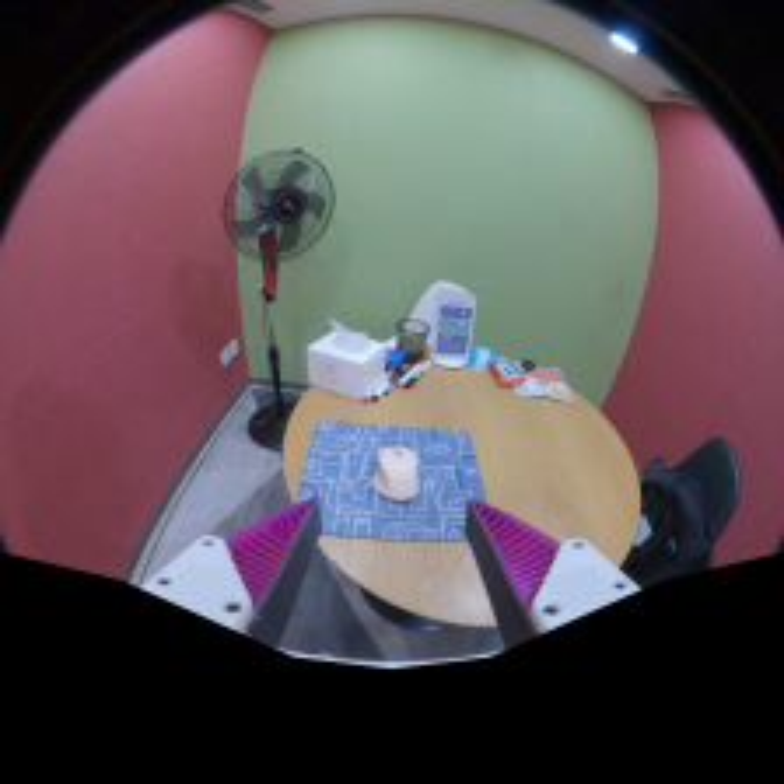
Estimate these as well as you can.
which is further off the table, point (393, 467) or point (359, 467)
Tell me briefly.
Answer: It's point (393, 467).
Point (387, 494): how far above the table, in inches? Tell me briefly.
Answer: Its height is 0.6 inches.
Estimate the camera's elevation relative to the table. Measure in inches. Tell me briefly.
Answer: It's 15.6 inches up.
